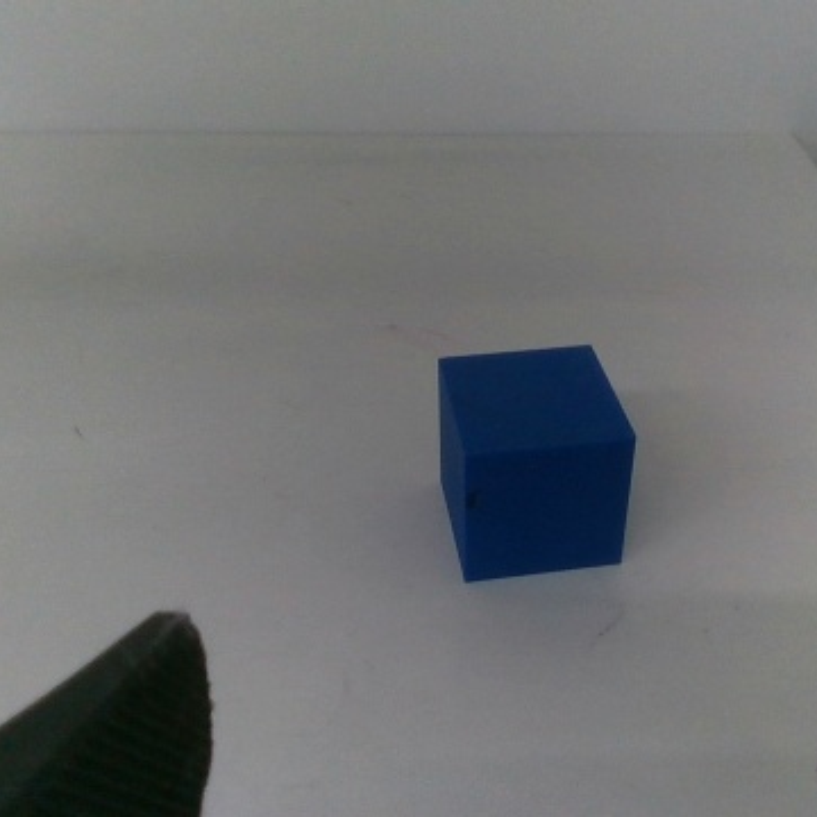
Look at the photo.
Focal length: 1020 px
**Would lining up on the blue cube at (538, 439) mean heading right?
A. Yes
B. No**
A

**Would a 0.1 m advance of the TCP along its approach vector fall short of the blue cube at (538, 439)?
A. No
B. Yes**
B

